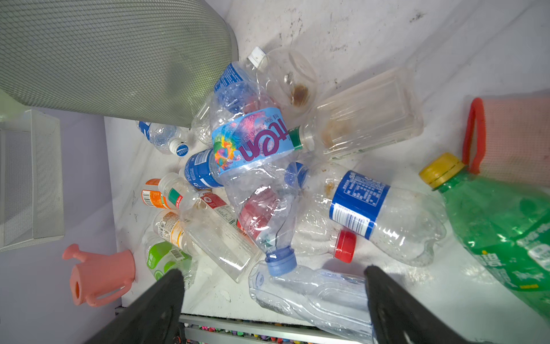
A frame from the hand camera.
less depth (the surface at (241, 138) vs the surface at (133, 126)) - The surface at (241, 138).
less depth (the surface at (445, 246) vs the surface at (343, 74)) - The surface at (445, 246).
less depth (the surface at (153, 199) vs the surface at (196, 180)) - The surface at (196, 180).
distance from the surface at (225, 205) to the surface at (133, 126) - 48.0 cm.
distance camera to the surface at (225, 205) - 32.1 cm.
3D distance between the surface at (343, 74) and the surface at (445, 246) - 20.8 cm.
